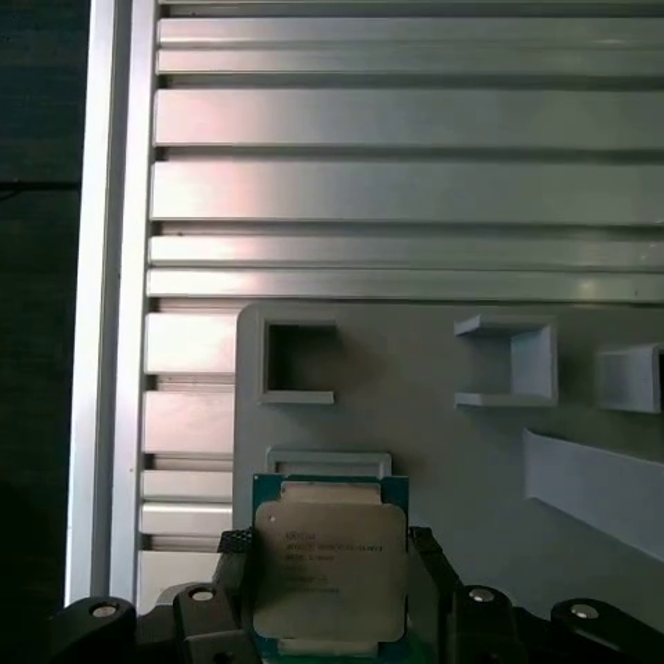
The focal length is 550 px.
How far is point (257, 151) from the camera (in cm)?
29.0
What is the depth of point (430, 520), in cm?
26.3
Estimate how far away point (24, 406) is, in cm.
112.8
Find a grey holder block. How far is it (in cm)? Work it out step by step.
Location: (527, 381)
Edge pixels: (506, 316), (506, 406)
Span in the image = 406 - 316 = 90 px
Physical span ~ 3.8 cm
Distance = focal length * physical span / span in the image = 550 * 3.8 / 90 = 23.2 cm
